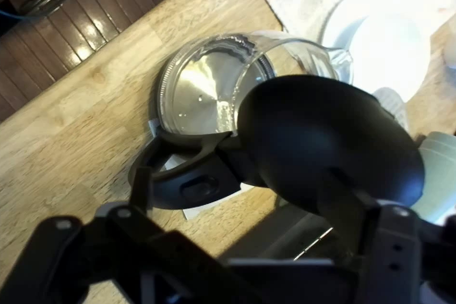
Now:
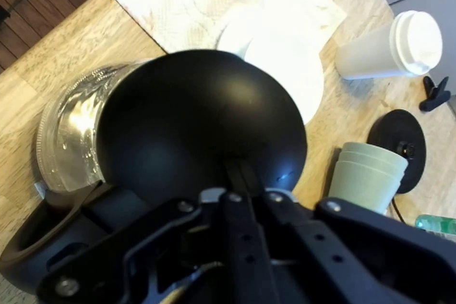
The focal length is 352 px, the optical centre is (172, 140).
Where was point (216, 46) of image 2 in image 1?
[327, 19]
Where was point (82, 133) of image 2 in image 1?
[198, 86]
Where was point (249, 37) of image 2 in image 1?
[364, 13]
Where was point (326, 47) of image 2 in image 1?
[439, 31]
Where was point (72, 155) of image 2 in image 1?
[188, 103]
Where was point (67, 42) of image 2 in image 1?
[194, 0]
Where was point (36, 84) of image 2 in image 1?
[163, 35]
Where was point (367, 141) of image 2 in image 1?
out of view
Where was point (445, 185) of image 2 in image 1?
out of view
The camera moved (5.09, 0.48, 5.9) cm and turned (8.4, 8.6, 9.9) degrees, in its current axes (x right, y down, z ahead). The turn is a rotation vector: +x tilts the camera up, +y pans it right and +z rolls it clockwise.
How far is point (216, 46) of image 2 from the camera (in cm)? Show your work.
Same point in image 1: (327, 19)
Lens distortion: small
With the camera's turn undone = (327, 19) rotated by (-8.4, -8.6, -9.9) degrees = (246, 60)
Disparity in x = 246 - 216 = 30 px
Pixels from centre = 246 - 172 = 74 px
Depth = (focal length * move right - pixels from centre * move ahead) / disparity = (352 * 5.09 - 74 * 5.9) / 30 = (1791.68 - 436.6) / 30 = 1355.08 / 30 = 45.2 cm
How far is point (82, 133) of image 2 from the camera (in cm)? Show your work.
Same point in image 1: (198, 86)
Lens distortion: small
With the camera's turn undone = (198, 86) rotated by (-8.4, -8.6, -9.9) degrees = (140, 139)
Disparity in x = 140 - 82 = 58 px
Pixels from centre = 140 - 172 = -32 px
Depth = (focal length * move right - pixels from centre * move ahead) / disparity = (352 * 5.09 - (-32) * 5.9) / 58 = (1791.68 - (-188.8)) / 58 = 1980.48 / 58 = 34.1 cm
